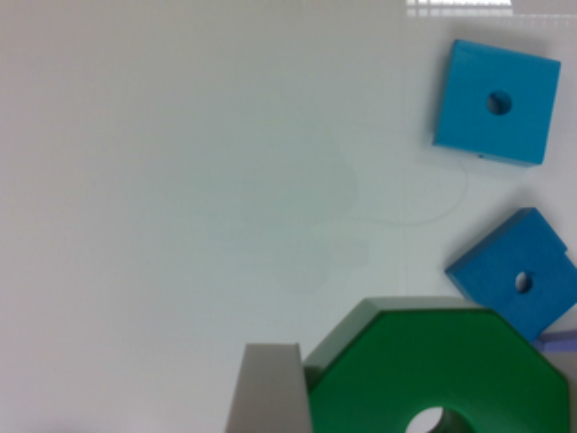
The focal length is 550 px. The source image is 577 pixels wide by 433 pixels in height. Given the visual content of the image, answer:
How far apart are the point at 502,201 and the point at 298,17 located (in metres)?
0.182

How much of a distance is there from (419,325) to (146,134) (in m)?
0.285

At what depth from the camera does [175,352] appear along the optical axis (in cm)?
36.4

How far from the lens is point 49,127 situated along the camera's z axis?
1.175 feet

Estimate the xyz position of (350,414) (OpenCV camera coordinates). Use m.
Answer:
(0.012, 0.040, 0.113)

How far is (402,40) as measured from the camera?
36.8 centimetres

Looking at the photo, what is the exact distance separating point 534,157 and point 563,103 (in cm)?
4.8

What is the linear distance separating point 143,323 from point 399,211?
0.184 metres

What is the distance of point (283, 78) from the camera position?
0.364 meters

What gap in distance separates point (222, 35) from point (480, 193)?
20.0 cm

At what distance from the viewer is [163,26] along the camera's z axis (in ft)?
1.183

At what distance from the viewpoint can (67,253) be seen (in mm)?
360

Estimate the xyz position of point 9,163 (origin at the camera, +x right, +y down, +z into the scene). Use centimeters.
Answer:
(-17.9, -3.3, 35.7)

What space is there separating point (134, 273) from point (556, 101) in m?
0.302

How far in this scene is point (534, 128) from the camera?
0.358 meters

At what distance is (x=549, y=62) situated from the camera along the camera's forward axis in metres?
0.358

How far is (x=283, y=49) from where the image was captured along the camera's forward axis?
0.364 meters

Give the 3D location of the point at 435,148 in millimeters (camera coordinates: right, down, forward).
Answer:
(97, -44, 369)
